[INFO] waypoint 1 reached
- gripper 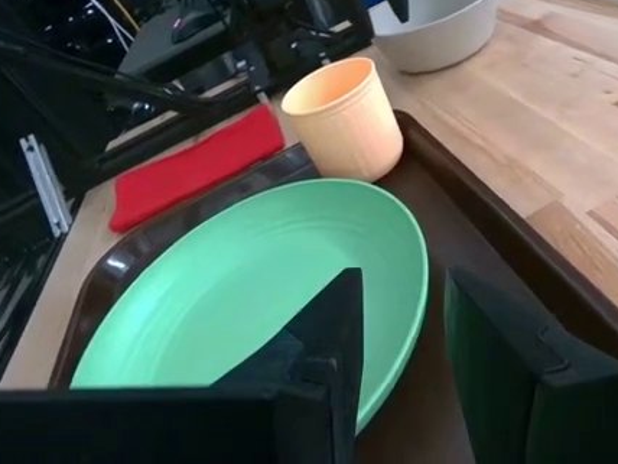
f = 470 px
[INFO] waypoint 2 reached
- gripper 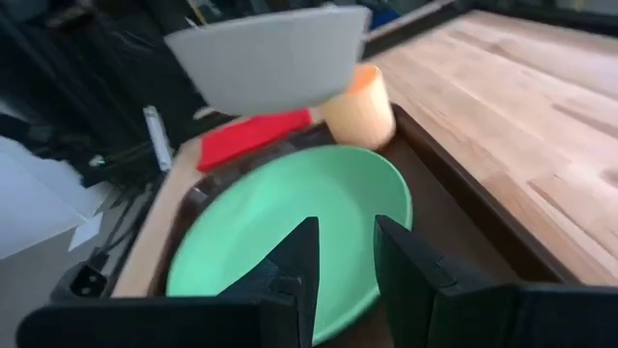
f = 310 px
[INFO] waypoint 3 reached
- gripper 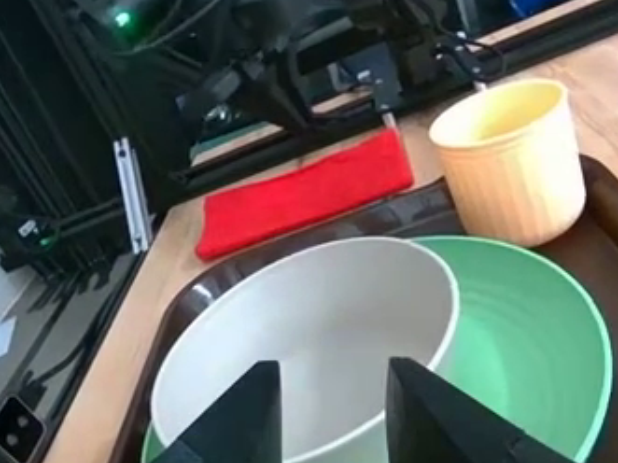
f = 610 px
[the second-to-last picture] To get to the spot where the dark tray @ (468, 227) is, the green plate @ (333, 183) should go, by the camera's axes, 0.111 m right, 0.036 m down and 0.109 m back.
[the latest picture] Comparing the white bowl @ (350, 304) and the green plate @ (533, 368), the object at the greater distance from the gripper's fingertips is the white bowl.
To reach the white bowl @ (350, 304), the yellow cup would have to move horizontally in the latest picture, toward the left.
